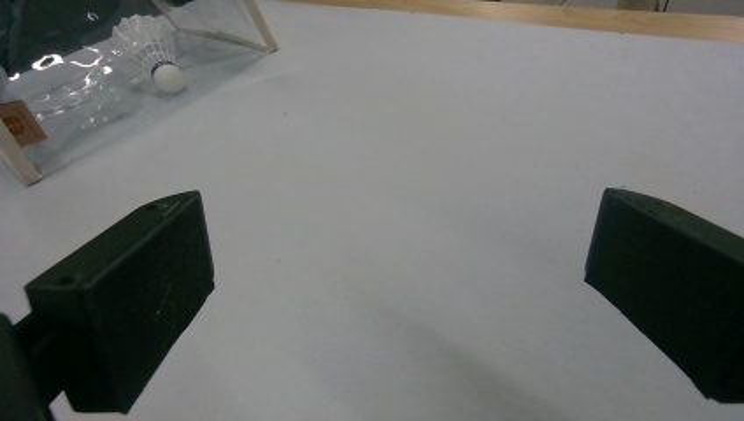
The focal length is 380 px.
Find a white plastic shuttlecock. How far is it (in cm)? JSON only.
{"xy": [141, 37], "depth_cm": 36.3}
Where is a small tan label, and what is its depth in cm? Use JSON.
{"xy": [21, 125], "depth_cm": 28.0}
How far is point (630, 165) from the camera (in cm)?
20.0
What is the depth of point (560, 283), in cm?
16.0
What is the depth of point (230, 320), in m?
0.178
